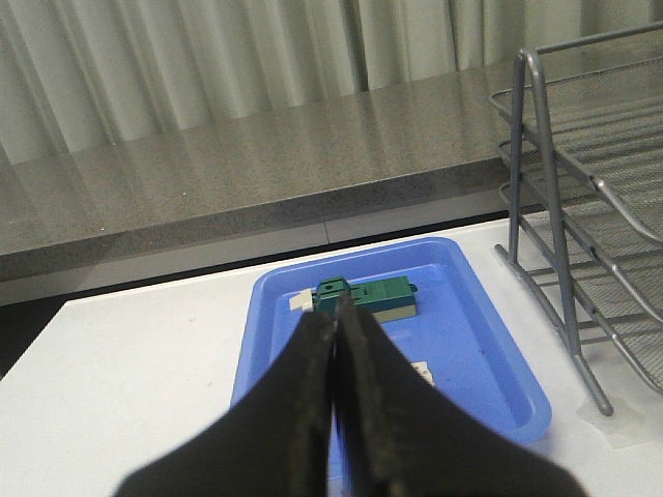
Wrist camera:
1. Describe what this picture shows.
A blurry dark gripper reaches over a blue tray holding a green object on a white surface, with a grey wire rack to the right and a pale curtain behind.
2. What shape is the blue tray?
Rectangular with rounded corners
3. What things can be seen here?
A blue tray, a green object, small whitish pieces, a grey wire rack, a stone-like ledge, a pale curtain and a dark gripper.
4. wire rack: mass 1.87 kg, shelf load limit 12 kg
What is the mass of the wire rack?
1.87 kg
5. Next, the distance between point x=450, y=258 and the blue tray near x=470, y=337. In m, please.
0.123
